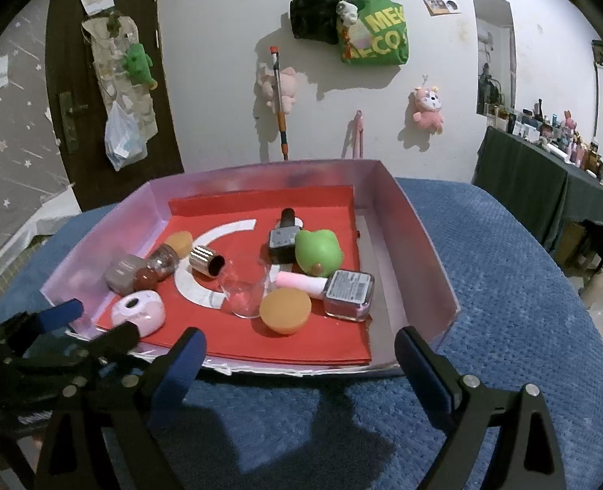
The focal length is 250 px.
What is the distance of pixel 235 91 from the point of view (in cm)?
112.3

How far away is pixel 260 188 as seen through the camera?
0.988 ft

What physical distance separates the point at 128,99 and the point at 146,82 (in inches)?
5.66

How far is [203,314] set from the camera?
19.3 cm

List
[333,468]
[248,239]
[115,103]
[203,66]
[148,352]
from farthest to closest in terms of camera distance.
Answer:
[203,66], [115,103], [248,239], [148,352], [333,468]

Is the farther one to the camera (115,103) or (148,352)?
(115,103)

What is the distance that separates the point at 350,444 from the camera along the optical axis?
10.5cm

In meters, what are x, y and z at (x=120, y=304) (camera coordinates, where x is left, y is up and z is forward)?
(0.154, -0.048, 0.166)

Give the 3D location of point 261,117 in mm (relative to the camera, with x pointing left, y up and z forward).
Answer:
(214, 690, 1207)

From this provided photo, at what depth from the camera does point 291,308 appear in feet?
0.563

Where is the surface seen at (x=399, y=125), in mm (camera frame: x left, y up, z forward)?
(-520, 642, 1145)

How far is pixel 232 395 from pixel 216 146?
1.445m

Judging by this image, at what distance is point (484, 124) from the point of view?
3.361 ft

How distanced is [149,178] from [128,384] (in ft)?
4.346

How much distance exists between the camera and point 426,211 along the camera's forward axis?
12.05 inches

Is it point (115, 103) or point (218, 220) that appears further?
point (115, 103)

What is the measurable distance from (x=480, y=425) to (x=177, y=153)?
1.649 m

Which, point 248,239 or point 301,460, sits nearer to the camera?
point 301,460

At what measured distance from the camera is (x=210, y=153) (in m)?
1.357

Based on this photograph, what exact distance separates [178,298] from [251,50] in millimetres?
1311

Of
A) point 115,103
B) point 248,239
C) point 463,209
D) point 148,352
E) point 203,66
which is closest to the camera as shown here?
point 148,352

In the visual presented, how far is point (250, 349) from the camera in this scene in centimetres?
16.4

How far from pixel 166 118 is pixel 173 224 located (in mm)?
1255
